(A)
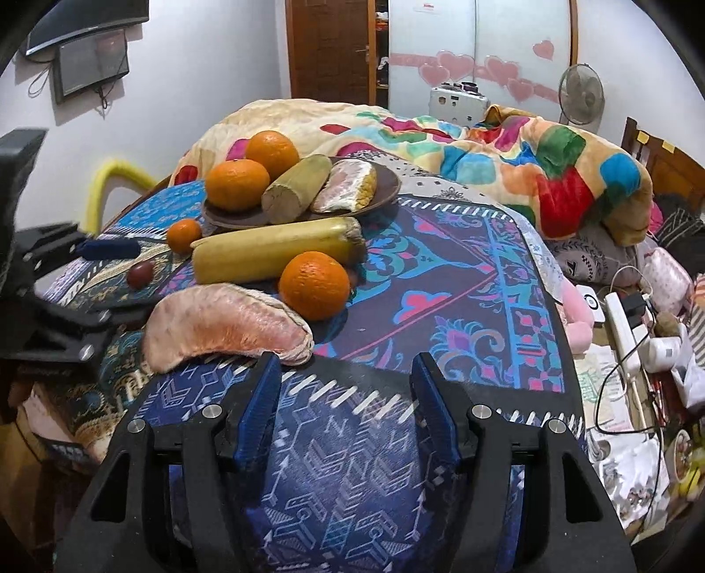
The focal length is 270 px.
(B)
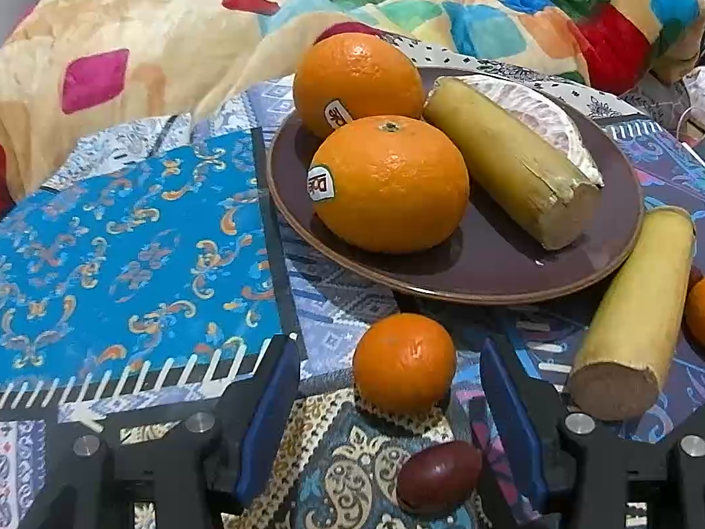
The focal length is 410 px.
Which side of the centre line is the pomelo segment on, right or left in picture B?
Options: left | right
right
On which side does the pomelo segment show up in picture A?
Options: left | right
left
